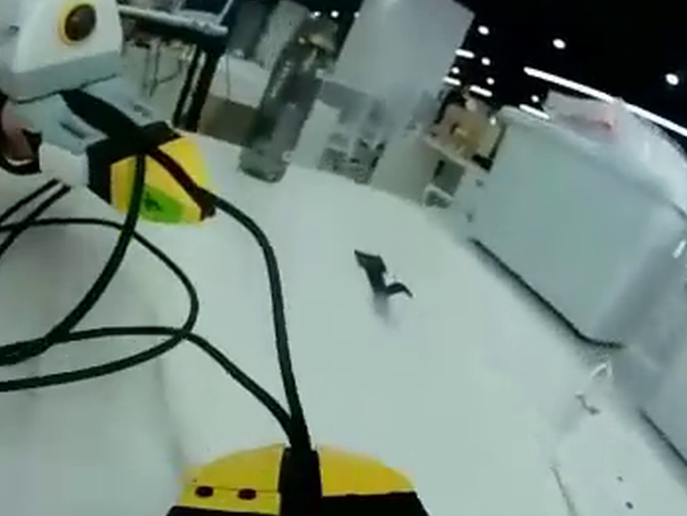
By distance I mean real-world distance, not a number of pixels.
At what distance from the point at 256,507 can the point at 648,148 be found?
0.708 m

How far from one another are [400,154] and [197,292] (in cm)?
377.9

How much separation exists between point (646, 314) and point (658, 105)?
183.97 inches

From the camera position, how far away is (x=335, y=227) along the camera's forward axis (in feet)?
1.762

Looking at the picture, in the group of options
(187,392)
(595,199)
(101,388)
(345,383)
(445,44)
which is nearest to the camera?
(101,388)

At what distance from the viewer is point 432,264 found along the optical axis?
569mm

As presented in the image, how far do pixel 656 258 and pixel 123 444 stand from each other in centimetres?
69.7

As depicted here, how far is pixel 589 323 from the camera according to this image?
57.4cm

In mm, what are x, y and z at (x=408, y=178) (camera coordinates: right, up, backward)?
(627, 758, -3906)

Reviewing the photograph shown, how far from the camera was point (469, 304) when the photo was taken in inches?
19.80

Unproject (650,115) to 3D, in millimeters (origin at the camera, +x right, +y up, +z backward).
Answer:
(3648, 1623, -3700)

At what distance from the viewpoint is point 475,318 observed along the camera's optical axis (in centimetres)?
46.9

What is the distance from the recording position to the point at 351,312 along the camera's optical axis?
36.0cm

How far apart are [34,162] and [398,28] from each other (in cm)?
511.9

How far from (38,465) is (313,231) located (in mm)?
398

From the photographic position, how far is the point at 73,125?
18.3 cm

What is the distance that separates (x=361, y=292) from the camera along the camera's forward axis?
1.315ft

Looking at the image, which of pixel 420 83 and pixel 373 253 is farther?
pixel 420 83

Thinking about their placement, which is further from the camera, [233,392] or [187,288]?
[187,288]

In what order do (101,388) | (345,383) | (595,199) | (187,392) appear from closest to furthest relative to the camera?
(101,388) < (187,392) < (345,383) < (595,199)

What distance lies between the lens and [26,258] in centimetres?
22.0

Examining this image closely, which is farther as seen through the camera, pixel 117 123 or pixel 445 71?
pixel 445 71

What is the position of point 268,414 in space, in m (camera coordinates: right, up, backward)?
(-0.040, -0.086, -0.215)
